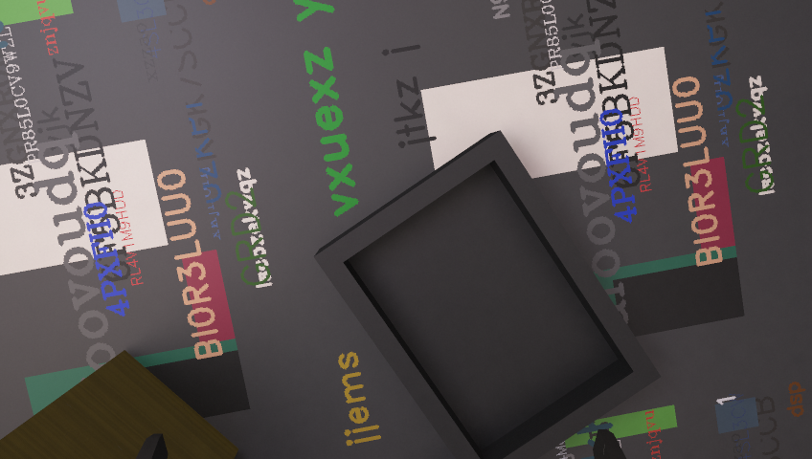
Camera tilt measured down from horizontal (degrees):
84 degrees
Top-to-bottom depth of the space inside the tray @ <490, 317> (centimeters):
1.7 cm
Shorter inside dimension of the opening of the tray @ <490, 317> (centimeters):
7.0 cm
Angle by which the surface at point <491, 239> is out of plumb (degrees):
90 degrees
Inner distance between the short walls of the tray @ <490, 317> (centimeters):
10.2 cm
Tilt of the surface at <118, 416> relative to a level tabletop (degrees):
90 degrees
